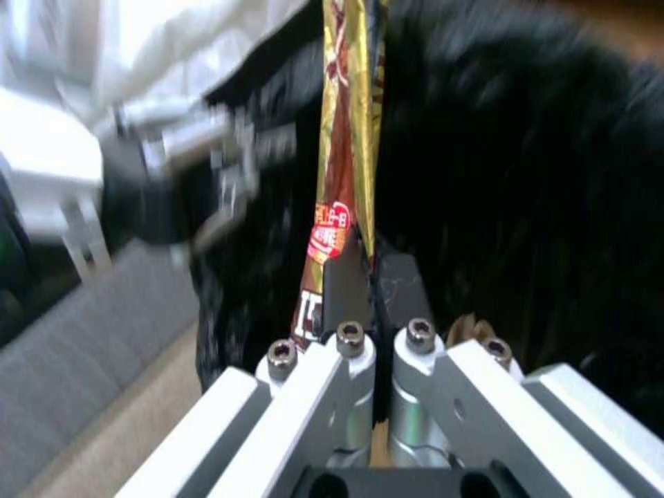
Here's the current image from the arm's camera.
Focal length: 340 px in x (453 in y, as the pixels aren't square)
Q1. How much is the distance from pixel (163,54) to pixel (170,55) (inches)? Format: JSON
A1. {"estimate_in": 0.3}

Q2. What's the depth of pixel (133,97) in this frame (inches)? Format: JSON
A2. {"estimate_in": 16.6}

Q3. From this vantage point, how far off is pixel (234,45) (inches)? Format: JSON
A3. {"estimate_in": 18.6}

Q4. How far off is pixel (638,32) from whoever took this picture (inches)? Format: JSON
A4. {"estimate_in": 29.2}

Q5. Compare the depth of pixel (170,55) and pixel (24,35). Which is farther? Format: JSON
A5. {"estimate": "pixel (170,55)"}

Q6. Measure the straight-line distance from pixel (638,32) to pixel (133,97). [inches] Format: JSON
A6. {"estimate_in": 39.5}

